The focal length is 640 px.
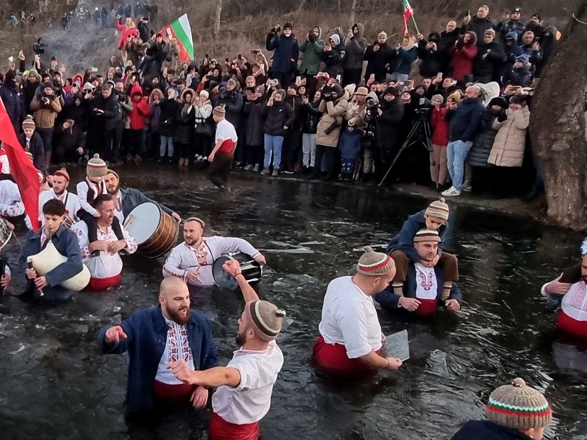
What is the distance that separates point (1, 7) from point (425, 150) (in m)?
32.3

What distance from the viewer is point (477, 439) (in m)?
2.90

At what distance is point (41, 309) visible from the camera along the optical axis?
6685 millimetres

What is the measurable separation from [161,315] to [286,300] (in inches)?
123

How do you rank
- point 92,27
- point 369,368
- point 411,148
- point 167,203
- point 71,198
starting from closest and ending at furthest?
1. point 369,368
2. point 71,198
3. point 167,203
4. point 411,148
5. point 92,27

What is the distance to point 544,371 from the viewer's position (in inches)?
248

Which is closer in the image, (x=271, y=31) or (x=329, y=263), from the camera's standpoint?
(x=329, y=263)

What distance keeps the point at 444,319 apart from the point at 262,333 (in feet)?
12.6

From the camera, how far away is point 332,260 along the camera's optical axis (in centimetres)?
907

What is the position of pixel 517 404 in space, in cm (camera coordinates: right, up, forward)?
(91, -77, 284)

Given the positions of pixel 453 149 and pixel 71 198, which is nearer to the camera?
pixel 71 198

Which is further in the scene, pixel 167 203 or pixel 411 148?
pixel 411 148

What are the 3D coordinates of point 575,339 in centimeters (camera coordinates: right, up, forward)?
(280, -120, 695)

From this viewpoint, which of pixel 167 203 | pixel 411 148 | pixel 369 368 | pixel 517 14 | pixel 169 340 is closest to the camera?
pixel 169 340

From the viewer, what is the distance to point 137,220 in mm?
8229

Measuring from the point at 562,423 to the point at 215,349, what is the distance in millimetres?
2858

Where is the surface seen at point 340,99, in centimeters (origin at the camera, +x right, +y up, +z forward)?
(100, 272, 1461)

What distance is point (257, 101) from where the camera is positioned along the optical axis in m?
15.3

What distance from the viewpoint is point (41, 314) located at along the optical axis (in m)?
6.58

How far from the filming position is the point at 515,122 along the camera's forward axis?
41.9ft

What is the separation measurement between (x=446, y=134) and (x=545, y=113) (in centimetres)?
215

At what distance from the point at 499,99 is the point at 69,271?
9593mm

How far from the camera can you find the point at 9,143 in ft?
15.9
